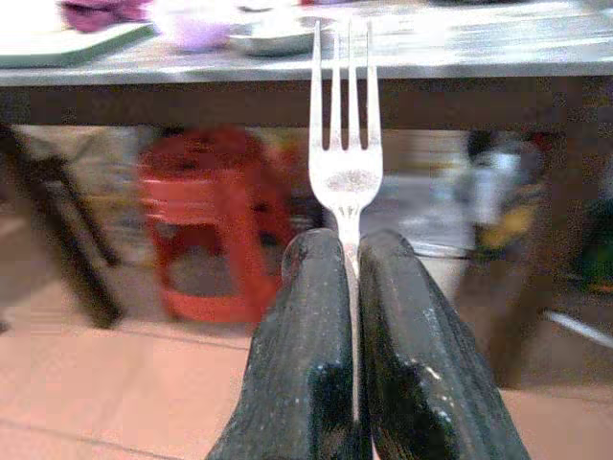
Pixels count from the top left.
**Question:** Give me the depth of the metal fork at (346, 178). No need to be exact. Use a full sentence.
**Answer:** Looking through the camera, the metal fork at (346, 178) is about 5 inches away.

**Question:** Compute the depth of point (392, 245) in camera coordinates. No need to be exact. Use a full sentence.
**Answer:** Point (392, 245) has a depth from the camera of 3 inches.

**Question:** please estimate depth for point (523, 149)
No need to be exact. Use a full sentence.
**Answer:** Relative to the camera, point (523, 149) sits at a depth of 39 inches.

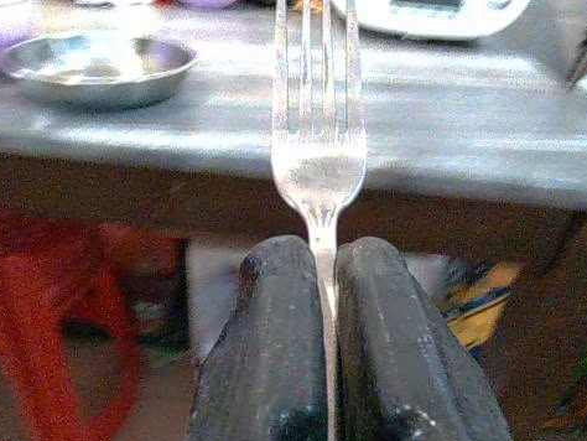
**Question:** Give me the depth of the metal fork at (318, 166). No need to be exact. Use a full sentence.
**Answer:** Looking through the camera, the metal fork at (318, 166) is about 5 inches away.

**Question:** Compute the depth of point (551, 342) in camera coordinates. No need to be exact. Use a full sentence.
**Answer:** Point (551, 342) has a depth from the camera of 19 inches.

**Question:** please estimate depth for point (0, 259)
No need to be exact. Use a full sentence.
**Answer:** Relative to the camera, point (0, 259) sits at a depth of 25 inches.

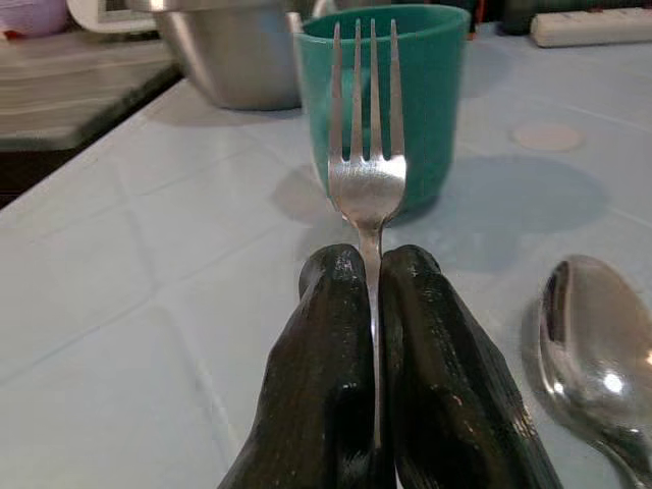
**Question:** Give me the depth of the fork at (368, 186). No need to be exact. Use a full sentence.
**Answer:** Looking through the camera, the fork at (368, 186) is about 5 inches away.

**Question:** Compute the depth of the steel spoon at (591, 346) in camera coordinates. No need to be exact. Use a full sentence.
**Answer:** The steel spoon at (591, 346) has a depth from the camera of 5 inches.

**Question:** please estimate depth for point (123, 472)
No need to be exact. Use a full sentence.
**Answer:** Relative to the camera, point (123, 472) sits at a depth of 5 inches.

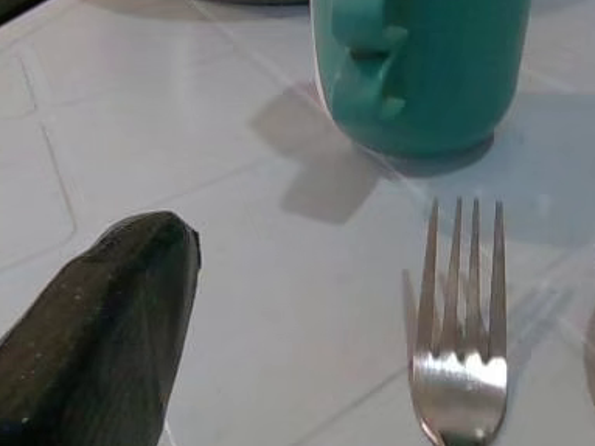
**Question:** Give me the depth of point (547, 283). No need to be exact. Use a full sentence.
**Answer:** Looking through the camera, point (547, 283) is about 7 inches away.

**Question:** Compute the depth of the teal mug at (429, 3) in camera coordinates. No need to be exact. Use a full sentence.
**Answer:** The teal mug at (429, 3) has a depth from the camera of 7 inches.

**Question:** please estimate depth for point (373, 445)
No need to be exact. Use a full sentence.
**Answer:** Relative to the camera, point (373, 445) sits at a depth of 6 inches.

